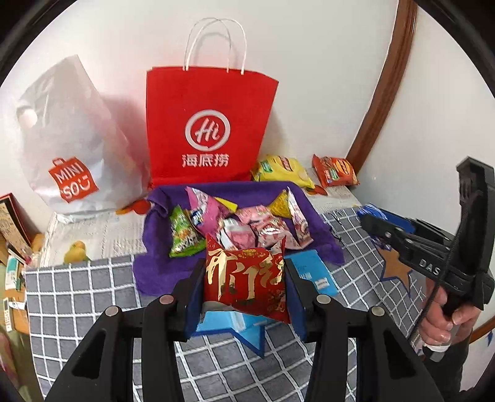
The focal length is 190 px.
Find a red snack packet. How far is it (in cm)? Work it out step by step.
Pixel: (241, 280)
Opposite edges: (205, 276), (283, 281)
Span in pixels = sqrt((283 - 205)^2 + (281 - 276)^2) = 78 px
Real span: about 4.2 cm
Distance = focal length * real span / span in pixels = 190 * 4.2 / 78 = 10.2 cm
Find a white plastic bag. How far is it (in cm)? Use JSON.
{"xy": [93, 173], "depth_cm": 24.6}
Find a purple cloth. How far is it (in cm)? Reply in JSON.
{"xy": [157, 272], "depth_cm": 23.8}
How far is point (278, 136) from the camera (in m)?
0.51
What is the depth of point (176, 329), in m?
0.06
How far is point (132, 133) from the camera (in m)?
0.35
